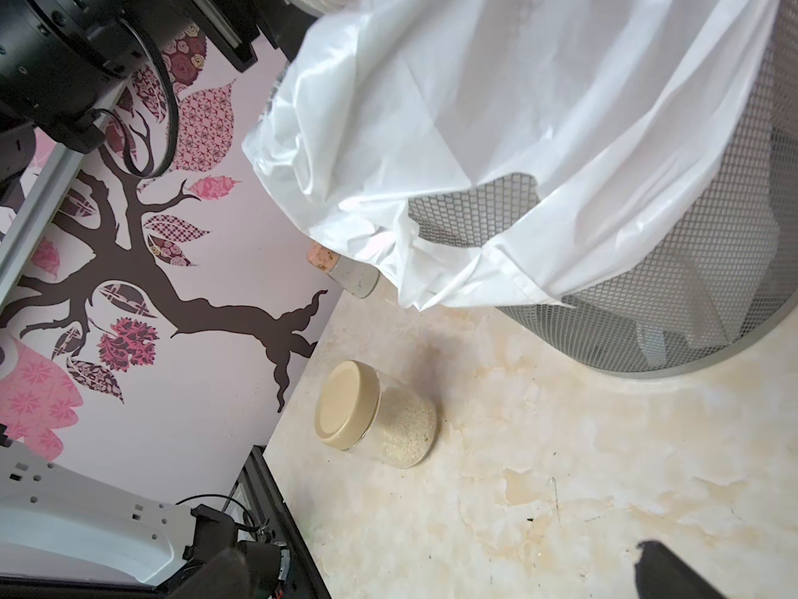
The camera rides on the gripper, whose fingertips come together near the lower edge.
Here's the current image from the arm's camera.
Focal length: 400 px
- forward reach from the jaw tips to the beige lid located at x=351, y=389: 26.7cm
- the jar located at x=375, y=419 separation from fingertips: 29.9cm
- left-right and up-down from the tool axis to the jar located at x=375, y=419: Left by 6.7cm / down by 14.6cm
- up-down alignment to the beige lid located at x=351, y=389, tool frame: Down by 12.4cm
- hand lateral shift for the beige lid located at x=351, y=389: Left by 9.2cm
